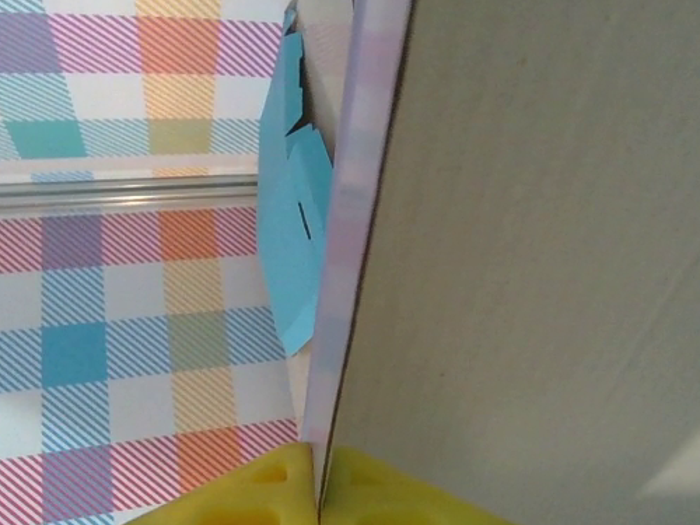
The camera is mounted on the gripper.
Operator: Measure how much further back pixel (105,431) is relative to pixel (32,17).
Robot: 193 mm
